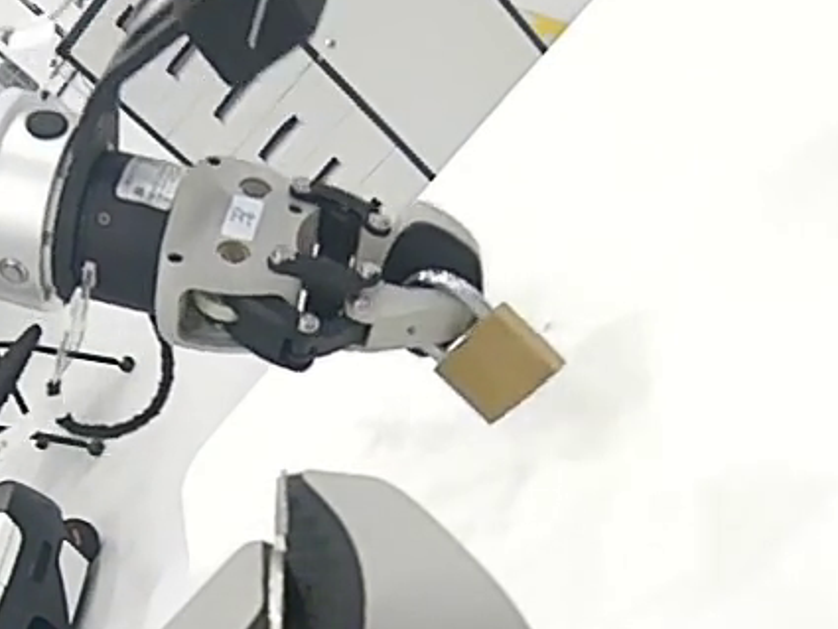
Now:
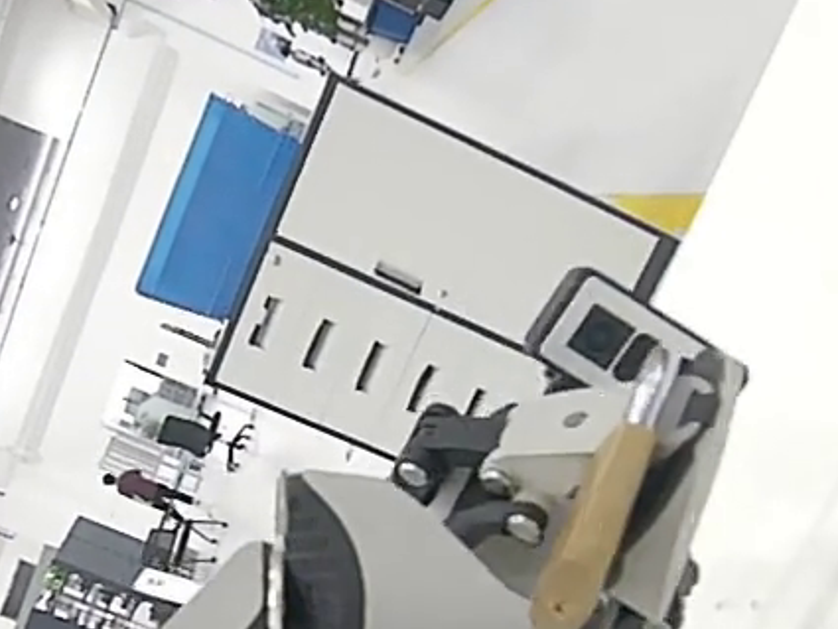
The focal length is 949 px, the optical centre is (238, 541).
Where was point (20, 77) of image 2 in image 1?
out of view
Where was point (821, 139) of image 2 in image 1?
out of view
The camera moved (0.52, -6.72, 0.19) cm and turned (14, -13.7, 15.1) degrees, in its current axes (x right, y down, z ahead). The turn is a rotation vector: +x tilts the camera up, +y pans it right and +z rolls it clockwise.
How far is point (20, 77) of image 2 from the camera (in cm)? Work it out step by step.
Same point in image 1: out of view, so can't triangulate
Depth: about 615.4 cm
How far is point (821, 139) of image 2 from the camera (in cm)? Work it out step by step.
Same point in image 1: out of view, so can't triangulate
Depth: about 45.8 cm
